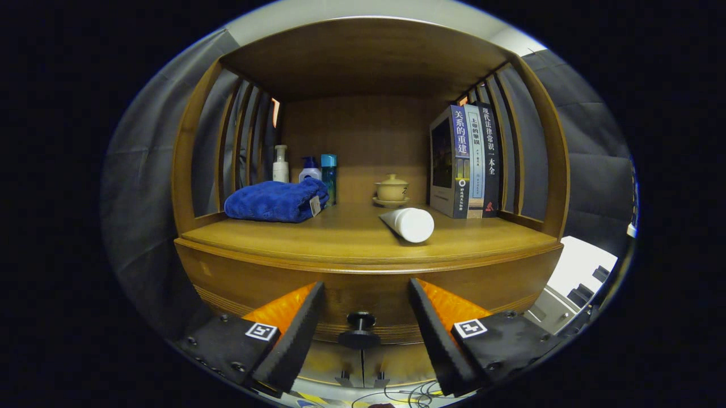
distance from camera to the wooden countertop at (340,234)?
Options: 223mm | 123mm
223mm

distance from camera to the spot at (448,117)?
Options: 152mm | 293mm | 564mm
293mm

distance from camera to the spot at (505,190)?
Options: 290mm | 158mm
290mm

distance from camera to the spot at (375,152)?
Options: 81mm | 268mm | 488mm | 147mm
488mm

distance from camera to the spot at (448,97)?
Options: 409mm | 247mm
409mm

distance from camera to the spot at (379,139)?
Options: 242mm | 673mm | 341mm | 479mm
479mm

